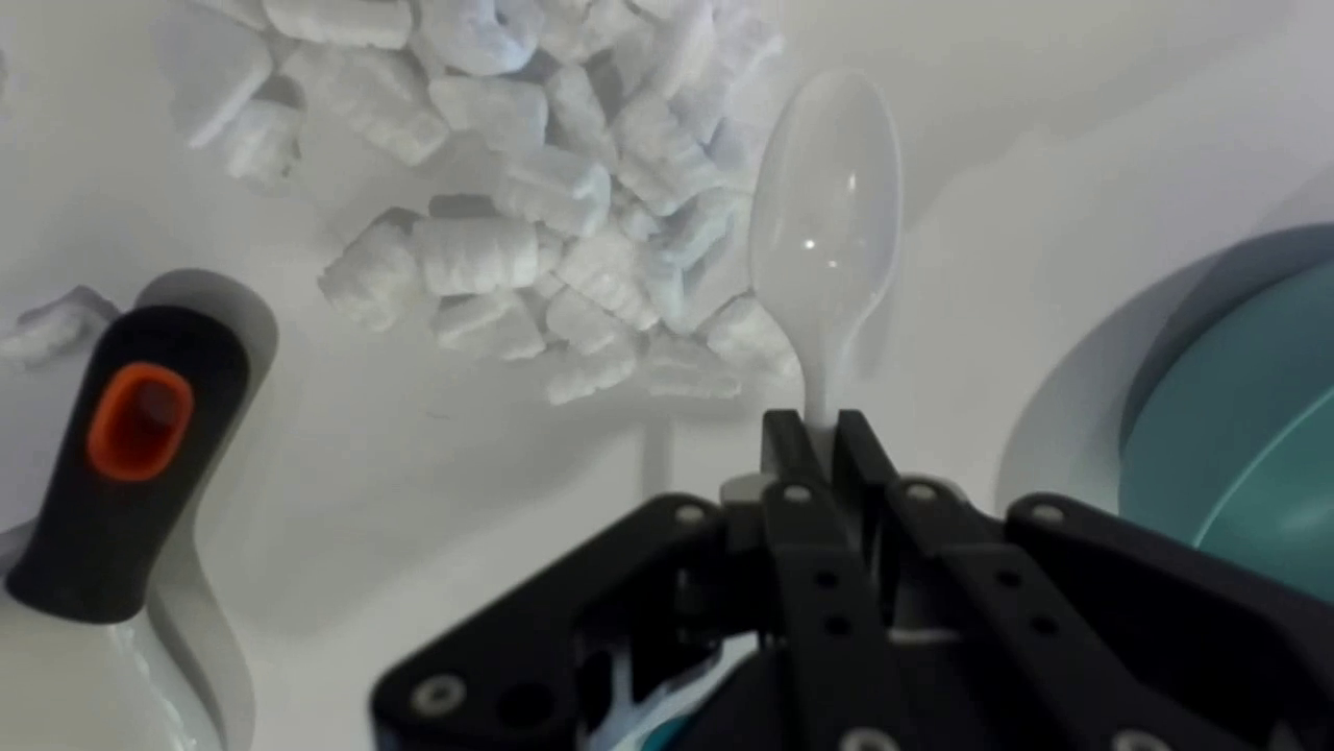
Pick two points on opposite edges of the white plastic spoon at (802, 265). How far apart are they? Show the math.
Actual size ≈ 3.3 cm
Endpoints: (750, 262), (895, 273)
Size in the image = sqrt((895 - 750)^2 + (273 - 262)^2) = 145 px
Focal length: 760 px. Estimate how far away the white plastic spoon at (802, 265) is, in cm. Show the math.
Depth = focal length * actual size / size in the image = 760 * 3.3 / 145 = 17.3 cm
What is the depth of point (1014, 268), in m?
0.239
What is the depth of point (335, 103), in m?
0.188
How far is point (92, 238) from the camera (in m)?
0.199
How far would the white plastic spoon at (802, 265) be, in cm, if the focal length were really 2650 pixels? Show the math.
Depth = focal length * actual size / size in the image = 2650 * 3.3 / 145 = 60.3 cm
